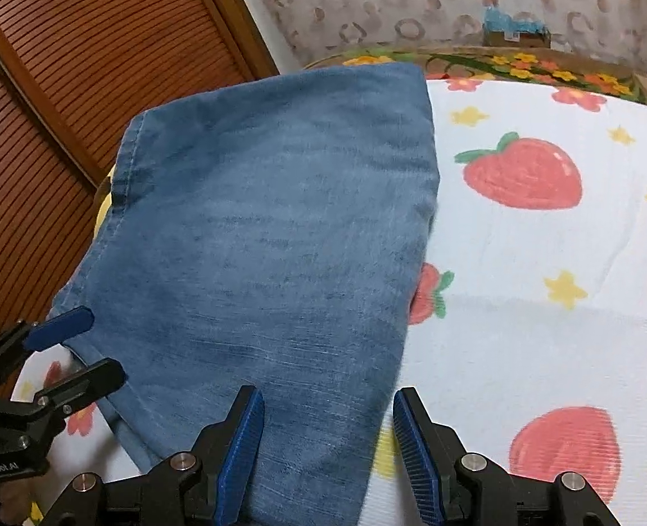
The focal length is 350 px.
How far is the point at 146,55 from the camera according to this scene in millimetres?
799

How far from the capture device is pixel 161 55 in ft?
2.760

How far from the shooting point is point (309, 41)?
187.7 centimetres

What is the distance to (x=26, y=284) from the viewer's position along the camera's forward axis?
0.605 meters

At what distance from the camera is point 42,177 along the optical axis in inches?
24.57

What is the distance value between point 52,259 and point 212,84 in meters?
0.734

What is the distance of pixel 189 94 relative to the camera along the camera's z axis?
3.147 ft

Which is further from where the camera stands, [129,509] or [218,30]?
[218,30]

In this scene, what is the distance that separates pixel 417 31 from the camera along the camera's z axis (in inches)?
62.47

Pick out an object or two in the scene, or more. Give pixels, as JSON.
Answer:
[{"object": "jeans", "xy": [275, 240]}, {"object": "sheet", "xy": [584, 274]}, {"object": "wooden louvred door", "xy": [22, 94]}]

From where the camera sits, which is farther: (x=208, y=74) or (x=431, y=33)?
(x=431, y=33)

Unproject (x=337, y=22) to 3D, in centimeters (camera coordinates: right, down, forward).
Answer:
(7.7, -140.8, 171.3)

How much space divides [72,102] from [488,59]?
1256 millimetres

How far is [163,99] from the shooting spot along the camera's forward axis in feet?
2.889

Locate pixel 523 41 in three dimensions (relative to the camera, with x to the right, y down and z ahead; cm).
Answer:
(89.8, -106.1, 120.6)

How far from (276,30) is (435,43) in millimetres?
959

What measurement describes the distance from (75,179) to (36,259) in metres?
0.218
